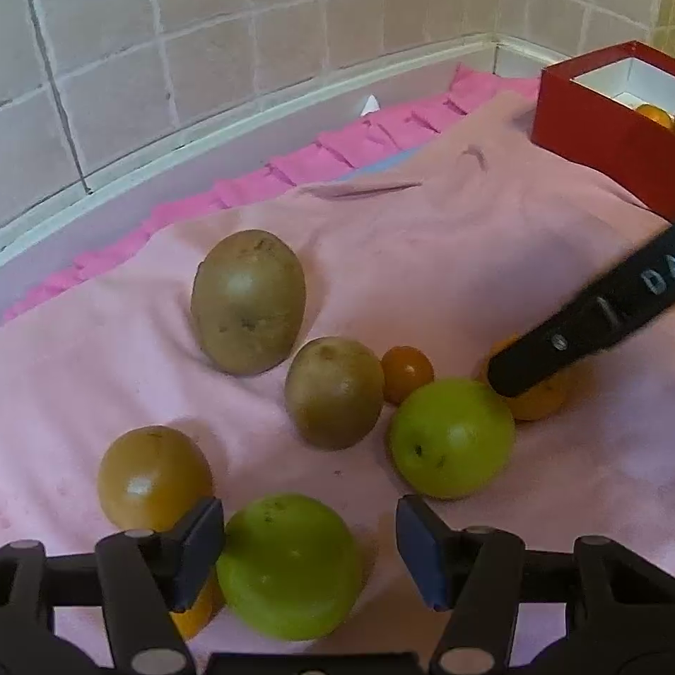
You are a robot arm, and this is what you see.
[request] If you cut out the kiwi @ (x=248, y=288) and the small orange @ (x=406, y=365) and pasted them in a row keeping their left-to-right order, which would be leftmost, the small orange @ (x=406, y=365) or the kiwi @ (x=248, y=288)?
[reply] The kiwi.
[request] If the camera moved only as far as the green fruit @ (x=288, y=569) is away, would it still fall short of the small orange @ (x=406, y=365)?
[reply] Yes.
[request] After a horizontal flip of the image, would the small orange @ (x=406, y=365) sit on the left side of the kiwi @ (x=248, y=288)?
[reply] Yes.
[request] In image coordinates where y increases downward, which object has the smaller y value: the kiwi @ (x=248, y=288) or the green fruit @ (x=288, y=569)?
[reply] The kiwi.
